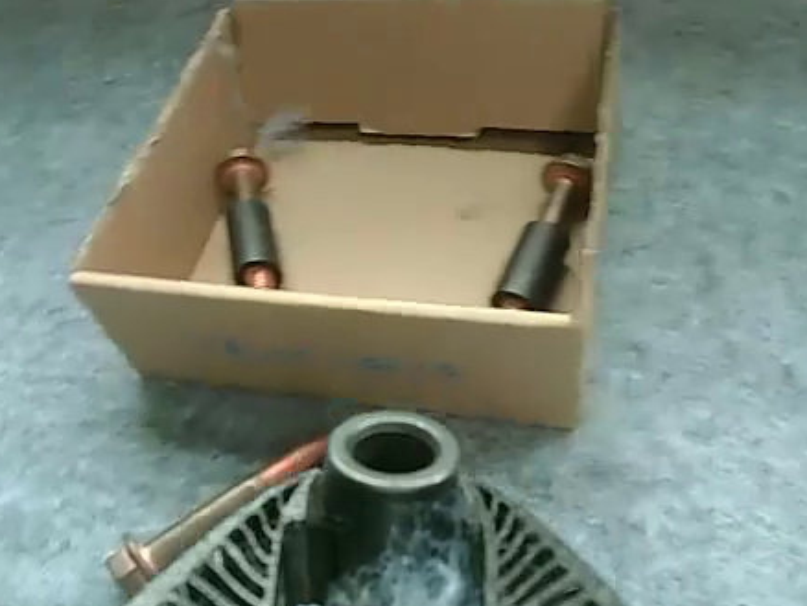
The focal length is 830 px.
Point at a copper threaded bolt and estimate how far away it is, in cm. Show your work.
Pixel: (135, 560)
Endpoints: (112, 577), (296, 447)
Span in pixels = sqrt((296 - 112)^2 + (577 - 447)^2) = 225 px
Real span: about 6.2 cm
Distance = focal length * real span / span in pixels = 830 * 6.2 / 225 = 22.9 cm
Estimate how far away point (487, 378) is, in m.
0.241
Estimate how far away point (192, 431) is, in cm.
27.1
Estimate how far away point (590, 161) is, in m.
0.316
